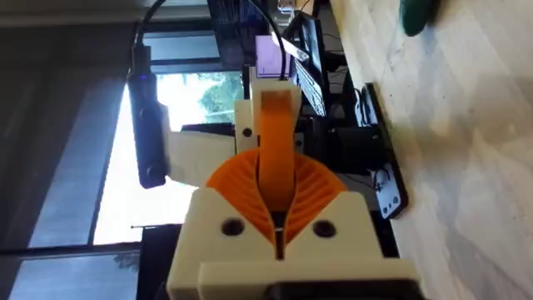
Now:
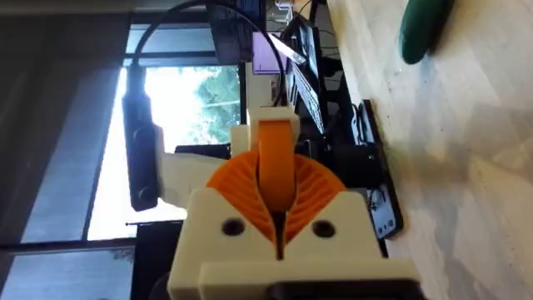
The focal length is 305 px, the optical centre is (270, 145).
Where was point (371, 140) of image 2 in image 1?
[375, 121]
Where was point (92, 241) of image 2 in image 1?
[98, 245]
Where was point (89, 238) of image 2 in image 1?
[95, 243]
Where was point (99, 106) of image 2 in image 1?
[105, 112]
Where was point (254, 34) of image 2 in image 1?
[257, 38]
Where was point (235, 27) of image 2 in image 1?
[238, 32]
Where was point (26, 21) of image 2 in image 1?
[35, 31]
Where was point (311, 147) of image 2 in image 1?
[314, 126]
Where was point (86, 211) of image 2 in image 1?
[92, 216]
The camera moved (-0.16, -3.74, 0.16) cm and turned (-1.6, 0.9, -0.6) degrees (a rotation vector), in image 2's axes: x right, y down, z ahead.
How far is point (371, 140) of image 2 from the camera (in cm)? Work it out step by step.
In image 1: (375, 121)
Lens distortion: small
Corrected for the turn = (375, 121) rotated by (1.6, -0.9, 0.6) degrees = (370, 114)
Shift in y = 114 - 140 = -26 px
Pixels from centre = 114 - 145 = -31 px
Depth = (focal length · move down - pixels from centre · move ahead) / shift = (305 · (-3.74) - (-31) · 0.16) / (-26) = (-1140.7 - (-4.96)) / (-26) = -1135.74 / (-26) = 43.7 cm
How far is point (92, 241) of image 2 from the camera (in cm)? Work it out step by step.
In image 1: (98, 245)
Lens distortion: small
Corrected for the turn = (98, 245) rotated by (1.6, -0.9, 0.6) degrees = (92, 235)
Shift in y = 235 - 241 = -6 px, too small to triangulate
Estimated depth ≈ 210.4 cm
